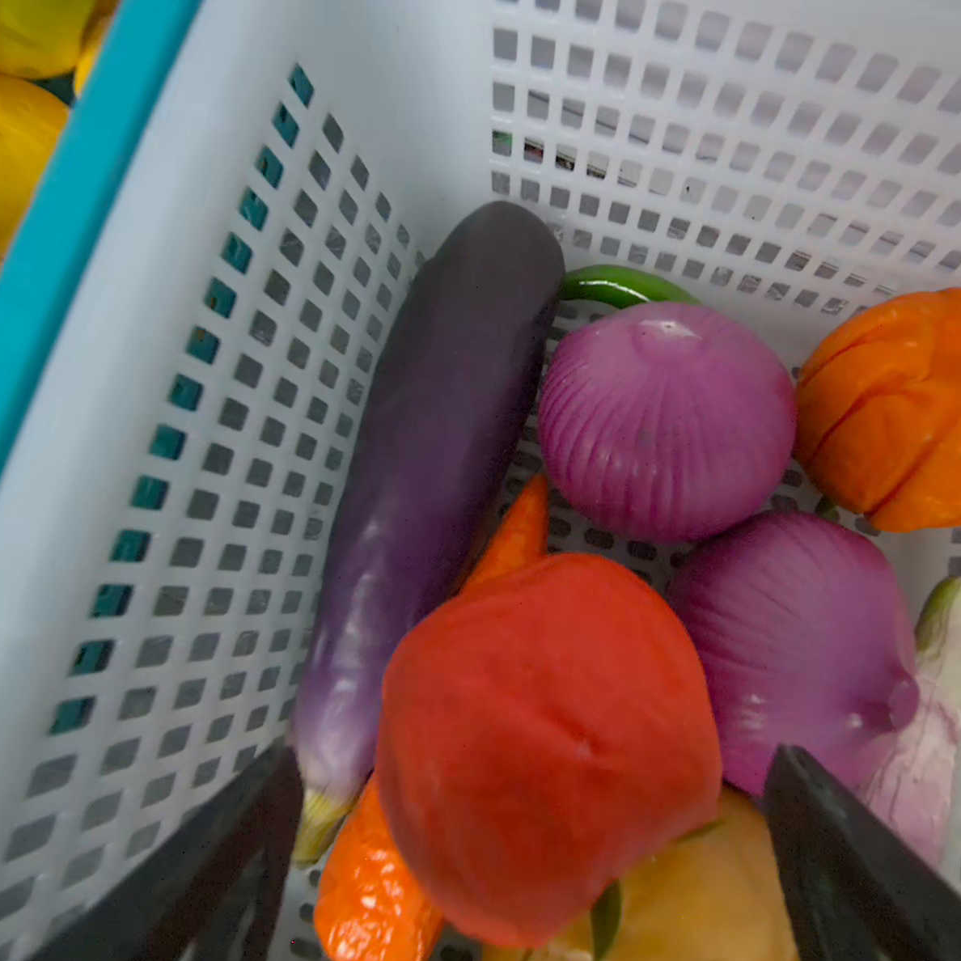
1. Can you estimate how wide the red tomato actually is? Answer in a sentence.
I'd put it at 7.0 centimetres.
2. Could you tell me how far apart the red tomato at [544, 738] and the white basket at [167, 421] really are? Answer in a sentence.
My estimate is 9.5 centimetres.
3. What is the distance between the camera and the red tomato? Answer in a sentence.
The camera is 9.8 centimetres from the red tomato.
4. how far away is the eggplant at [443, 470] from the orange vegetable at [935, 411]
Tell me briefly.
About 13.5 centimetres apart.
